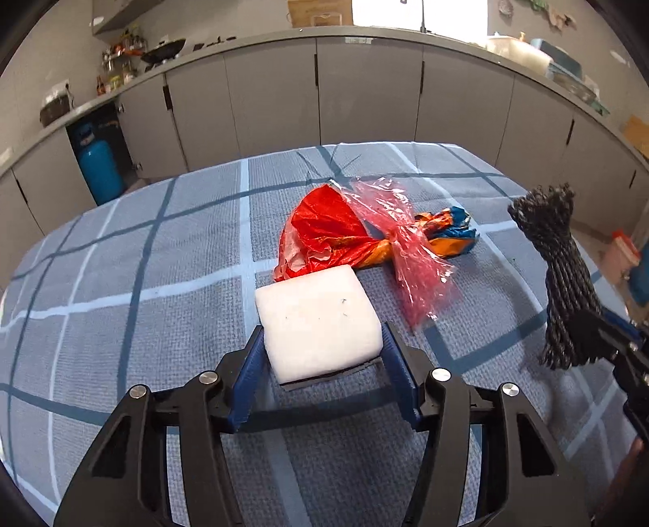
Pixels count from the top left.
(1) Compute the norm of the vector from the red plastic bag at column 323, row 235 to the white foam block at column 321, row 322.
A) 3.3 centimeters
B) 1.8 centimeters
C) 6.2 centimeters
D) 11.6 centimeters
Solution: C)
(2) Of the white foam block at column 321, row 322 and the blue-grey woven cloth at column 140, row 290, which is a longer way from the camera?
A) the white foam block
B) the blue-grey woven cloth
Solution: B)
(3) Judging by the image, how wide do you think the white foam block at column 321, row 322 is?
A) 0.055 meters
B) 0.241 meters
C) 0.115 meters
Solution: A)
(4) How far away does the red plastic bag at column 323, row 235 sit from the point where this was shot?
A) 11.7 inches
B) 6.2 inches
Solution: B)
